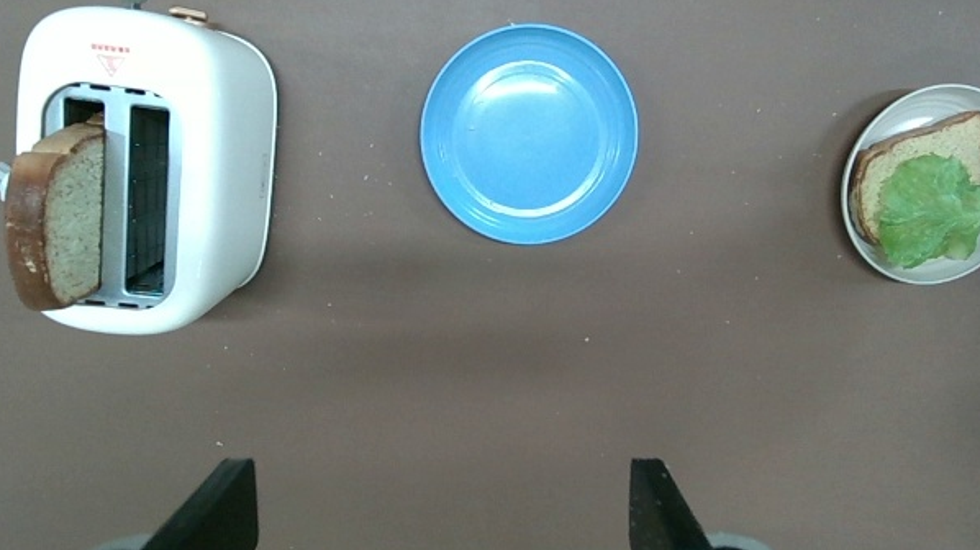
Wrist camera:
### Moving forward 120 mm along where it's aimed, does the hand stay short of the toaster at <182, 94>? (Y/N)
Y

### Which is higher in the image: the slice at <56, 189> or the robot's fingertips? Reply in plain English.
The slice at <56, 189> is higher in the image.

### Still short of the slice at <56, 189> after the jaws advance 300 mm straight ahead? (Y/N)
N

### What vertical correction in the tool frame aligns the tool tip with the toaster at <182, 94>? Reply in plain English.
Jog 131 mm up.

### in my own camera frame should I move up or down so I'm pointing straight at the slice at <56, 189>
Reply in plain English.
Go up to aim at the slice at <56, 189>.

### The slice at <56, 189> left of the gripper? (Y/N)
Y

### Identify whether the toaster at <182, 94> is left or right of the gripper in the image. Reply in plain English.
Going by the photo, left.

